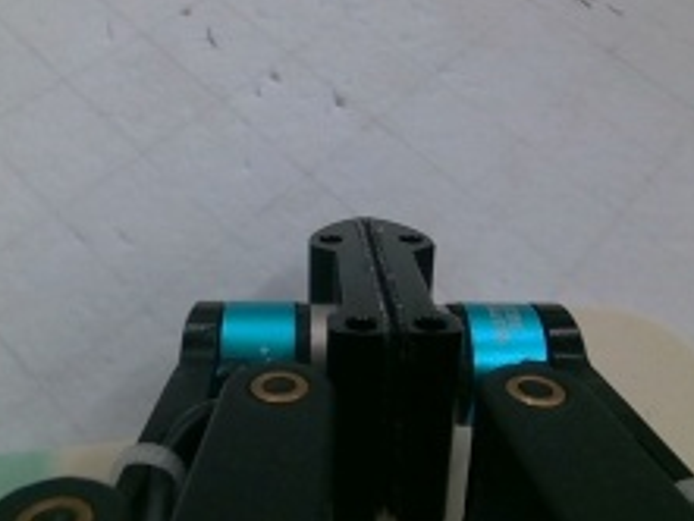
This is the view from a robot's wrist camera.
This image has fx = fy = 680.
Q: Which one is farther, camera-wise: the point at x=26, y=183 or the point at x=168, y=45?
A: The point at x=168, y=45
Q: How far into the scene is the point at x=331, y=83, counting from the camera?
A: 13.9 cm
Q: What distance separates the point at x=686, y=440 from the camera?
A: 10.0 cm
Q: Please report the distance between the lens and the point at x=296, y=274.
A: 11.6 cm
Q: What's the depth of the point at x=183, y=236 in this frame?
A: 11.5 cm
